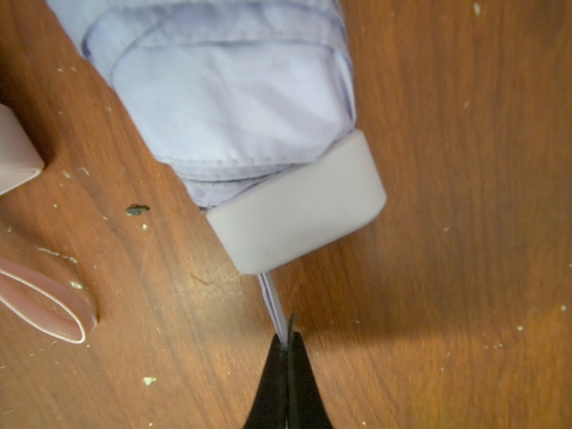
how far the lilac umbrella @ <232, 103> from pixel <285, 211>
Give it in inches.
1 inch.
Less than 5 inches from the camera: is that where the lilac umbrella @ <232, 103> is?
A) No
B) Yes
B
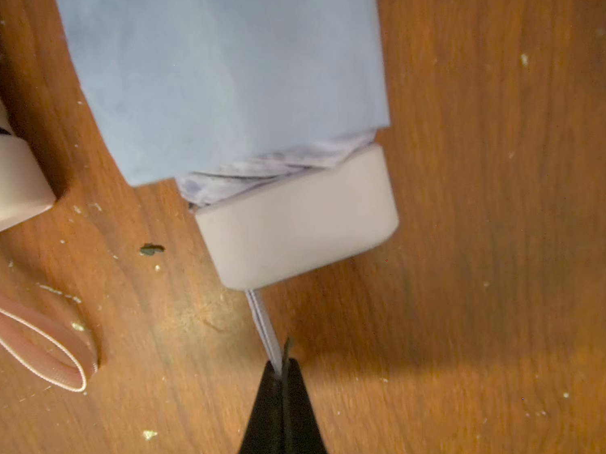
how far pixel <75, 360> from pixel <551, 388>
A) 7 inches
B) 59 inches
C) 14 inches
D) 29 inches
A
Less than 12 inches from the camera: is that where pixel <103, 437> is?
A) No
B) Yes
B
